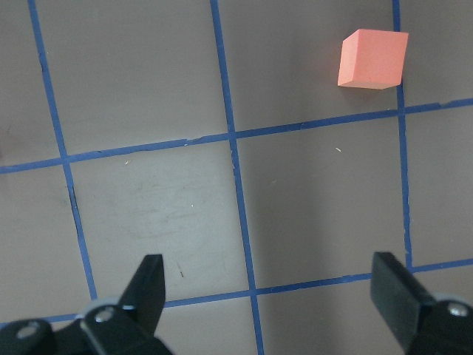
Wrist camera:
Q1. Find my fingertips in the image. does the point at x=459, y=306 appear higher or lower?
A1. The point at x=459, y=306 is lower in the image.

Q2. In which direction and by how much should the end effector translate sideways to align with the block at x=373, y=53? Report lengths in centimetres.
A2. Estimate: 14.0 centimeters right.

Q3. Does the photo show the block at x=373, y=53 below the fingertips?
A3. No.

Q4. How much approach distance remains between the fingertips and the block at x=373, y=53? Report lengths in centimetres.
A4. 29.2 centimeters more.

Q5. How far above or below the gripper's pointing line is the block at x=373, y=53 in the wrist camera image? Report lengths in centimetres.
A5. 13.0 centimeters up in the tool frame.

